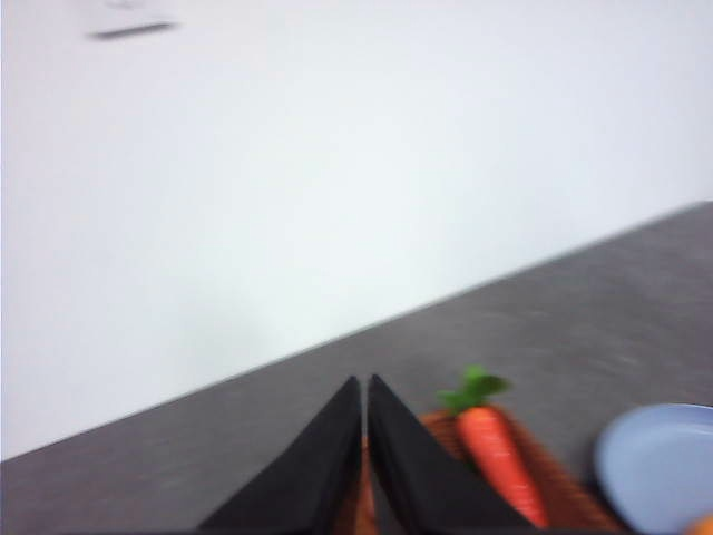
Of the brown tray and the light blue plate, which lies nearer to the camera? The brown tray, by the look of it.
